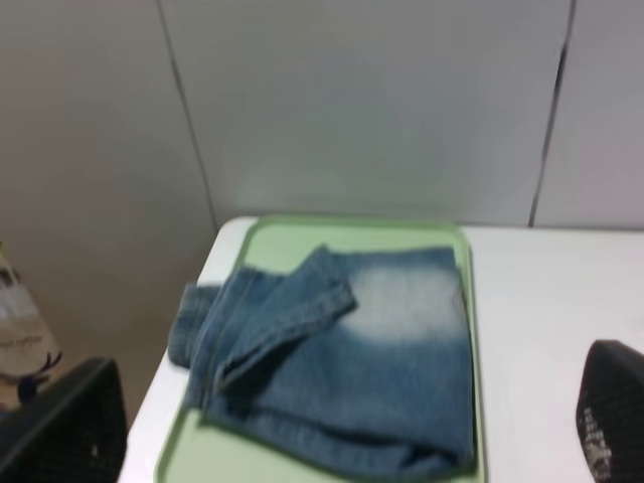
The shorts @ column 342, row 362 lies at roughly 21.6 in from the camera.
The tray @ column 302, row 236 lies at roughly 29.0 in from the camera.
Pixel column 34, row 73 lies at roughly 28.5 in from the camera.
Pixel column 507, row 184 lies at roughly 26.7 in from the camera.
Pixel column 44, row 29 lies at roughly 26.6 in from the camera.
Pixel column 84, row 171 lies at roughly 32.6 in from the camera.
